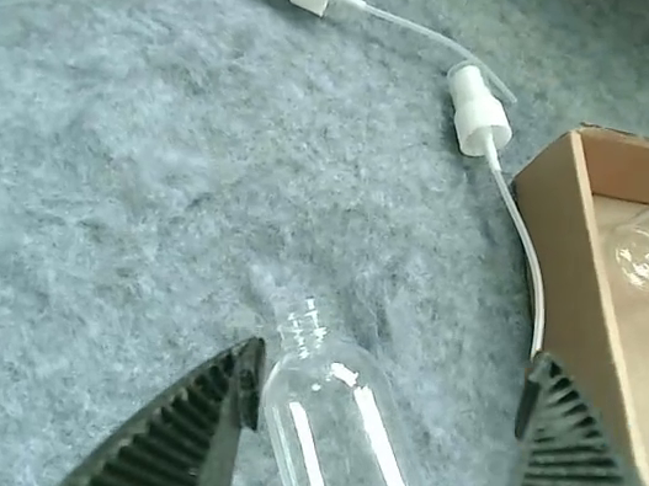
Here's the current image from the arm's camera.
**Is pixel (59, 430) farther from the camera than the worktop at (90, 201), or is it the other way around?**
The worktop at (90, 201).

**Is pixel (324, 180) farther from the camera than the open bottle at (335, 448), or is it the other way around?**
Pixel (324, 180).

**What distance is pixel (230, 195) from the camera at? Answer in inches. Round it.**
About 9 inches.

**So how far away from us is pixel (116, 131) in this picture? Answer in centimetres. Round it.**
About 21 centimetres.

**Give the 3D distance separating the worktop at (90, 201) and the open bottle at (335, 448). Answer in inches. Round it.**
About 5 inches.

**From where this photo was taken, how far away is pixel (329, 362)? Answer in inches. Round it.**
About 8 inches.

